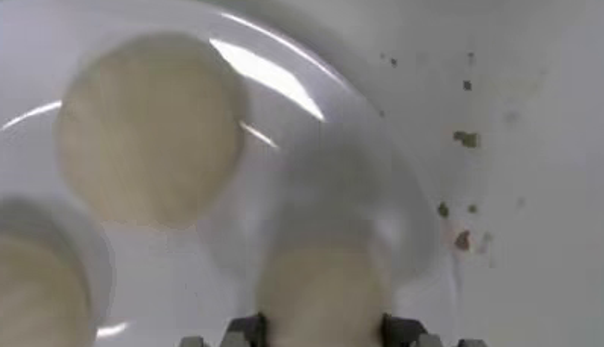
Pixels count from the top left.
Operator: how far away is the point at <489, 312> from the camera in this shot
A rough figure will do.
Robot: 0.27m
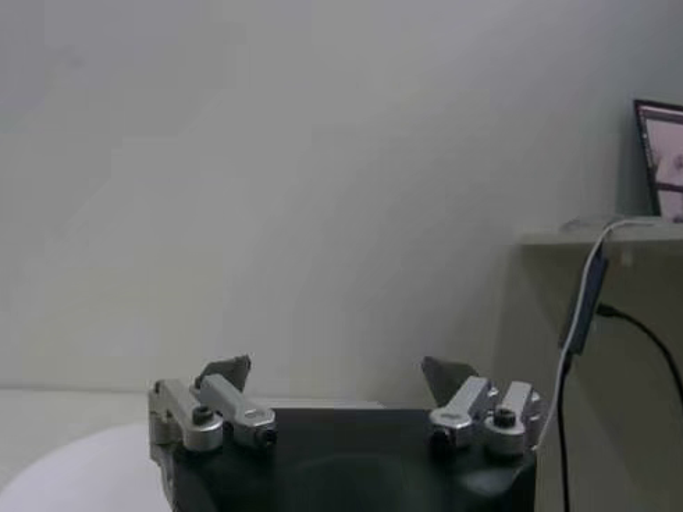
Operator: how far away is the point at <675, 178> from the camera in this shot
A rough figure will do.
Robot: 0.79m
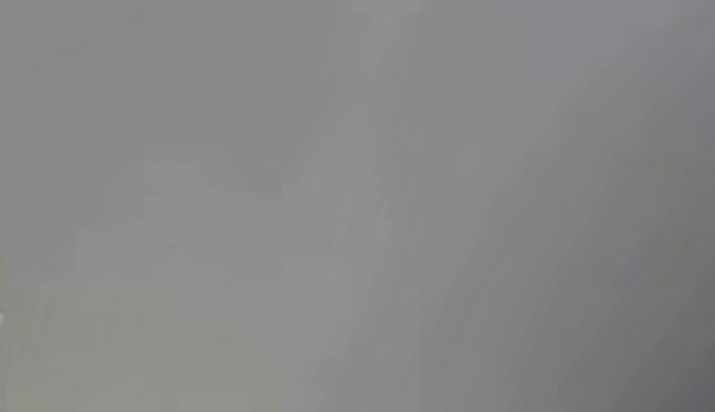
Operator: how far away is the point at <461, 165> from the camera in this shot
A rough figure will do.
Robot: 0.68m
